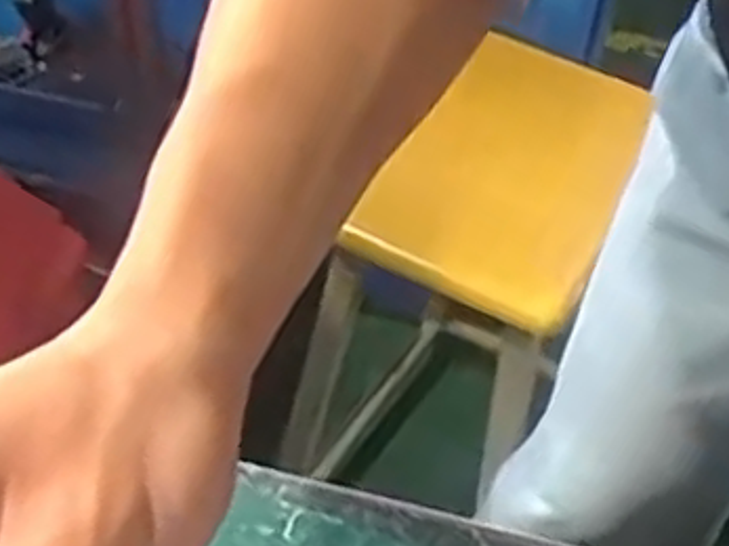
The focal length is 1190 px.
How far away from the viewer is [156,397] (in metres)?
0.251

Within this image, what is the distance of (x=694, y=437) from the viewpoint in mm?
612

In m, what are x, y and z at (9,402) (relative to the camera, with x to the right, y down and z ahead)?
(-0.073, 0.027, 0.243)

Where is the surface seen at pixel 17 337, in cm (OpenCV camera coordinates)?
(-41.0, 7.7, 140.4)

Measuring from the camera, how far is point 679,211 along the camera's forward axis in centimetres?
55.8

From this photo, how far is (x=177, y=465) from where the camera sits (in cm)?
24.5

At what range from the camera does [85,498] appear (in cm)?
23.1

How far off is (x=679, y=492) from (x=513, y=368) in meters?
0.318

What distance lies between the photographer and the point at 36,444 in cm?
23.6

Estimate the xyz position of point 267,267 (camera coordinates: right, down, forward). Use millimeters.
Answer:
(-24, -1, 299)

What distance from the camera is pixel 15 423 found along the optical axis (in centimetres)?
23.8

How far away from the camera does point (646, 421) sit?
608mm

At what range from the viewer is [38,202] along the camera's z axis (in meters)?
1.423

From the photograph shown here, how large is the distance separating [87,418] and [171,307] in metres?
0.039

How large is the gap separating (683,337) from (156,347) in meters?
0.380

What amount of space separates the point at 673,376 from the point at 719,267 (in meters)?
0.069

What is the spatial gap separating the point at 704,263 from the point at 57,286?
3.361 feet
